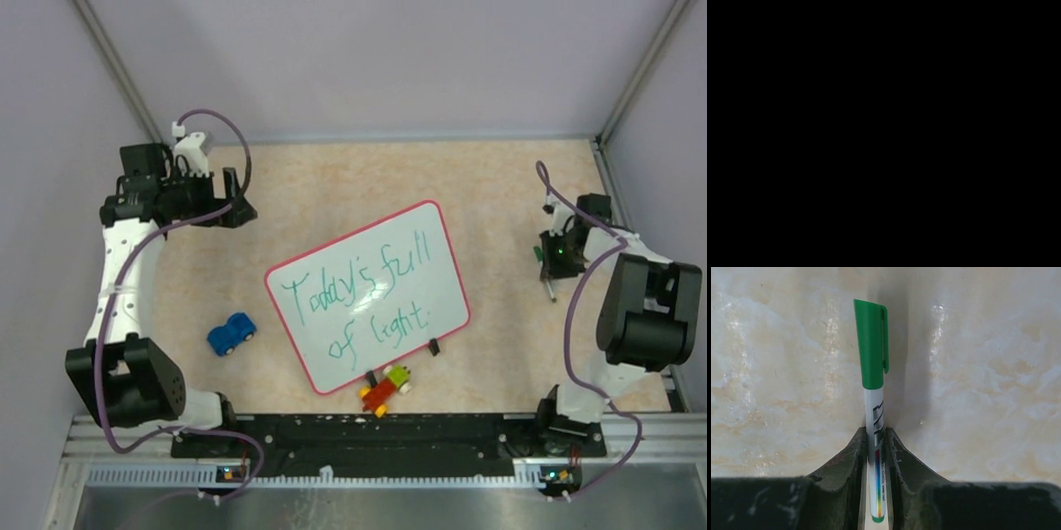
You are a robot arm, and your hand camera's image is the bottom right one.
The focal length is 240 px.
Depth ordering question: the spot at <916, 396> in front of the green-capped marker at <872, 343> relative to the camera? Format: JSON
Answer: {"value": false}
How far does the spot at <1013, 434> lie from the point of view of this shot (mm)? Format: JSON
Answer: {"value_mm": 150}
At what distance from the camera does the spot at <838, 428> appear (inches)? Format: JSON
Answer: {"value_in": 6.0}
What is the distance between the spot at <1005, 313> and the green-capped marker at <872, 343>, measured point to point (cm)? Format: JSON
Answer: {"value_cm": 7.0}
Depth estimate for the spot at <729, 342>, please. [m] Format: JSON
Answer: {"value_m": 0.133}
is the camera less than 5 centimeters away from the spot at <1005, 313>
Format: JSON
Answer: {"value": false}
